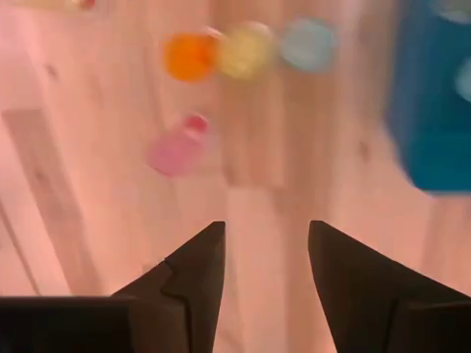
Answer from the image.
Query: The pink bottle at pixel 176,147 within 11 cm of the fingers' ends?
Result: No.
